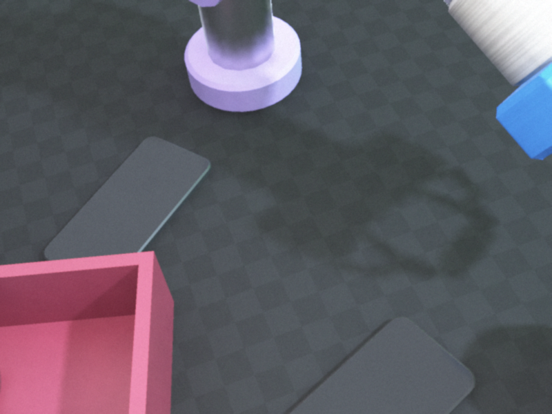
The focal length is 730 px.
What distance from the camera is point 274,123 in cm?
69.3

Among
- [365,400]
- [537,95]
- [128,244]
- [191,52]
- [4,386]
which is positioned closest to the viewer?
[537,95]

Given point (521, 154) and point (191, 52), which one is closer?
point (521, 154)

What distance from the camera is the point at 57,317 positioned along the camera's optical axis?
574 millimetres

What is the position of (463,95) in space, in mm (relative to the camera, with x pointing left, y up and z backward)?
(-179, 107, -695)

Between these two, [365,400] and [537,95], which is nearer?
[537,95]

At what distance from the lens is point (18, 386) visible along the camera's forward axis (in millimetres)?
549

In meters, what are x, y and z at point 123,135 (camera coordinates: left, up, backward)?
(0.147, 0.069, -0.700)

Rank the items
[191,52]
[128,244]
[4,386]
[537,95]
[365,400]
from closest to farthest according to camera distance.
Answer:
[537,95]
[365,400]
[4,386]
[128,244]
[191,52]

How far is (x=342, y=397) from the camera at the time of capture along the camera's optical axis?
0.518m

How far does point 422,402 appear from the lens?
0.511 meters

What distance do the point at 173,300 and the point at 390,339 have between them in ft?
0.577

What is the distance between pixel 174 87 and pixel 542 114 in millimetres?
408

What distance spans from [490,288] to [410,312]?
6.7 cm

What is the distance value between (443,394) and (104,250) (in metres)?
0.296

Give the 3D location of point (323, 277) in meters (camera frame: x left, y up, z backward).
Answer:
(-0.038, -0.057, -0.587)

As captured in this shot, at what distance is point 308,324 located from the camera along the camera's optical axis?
563 mm

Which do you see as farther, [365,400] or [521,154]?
[521,154]

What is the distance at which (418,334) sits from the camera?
54.2 cm

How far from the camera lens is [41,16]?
820 mm

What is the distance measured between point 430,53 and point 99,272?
0.406m

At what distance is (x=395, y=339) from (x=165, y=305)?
175mm

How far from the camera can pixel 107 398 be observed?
0.538 meters
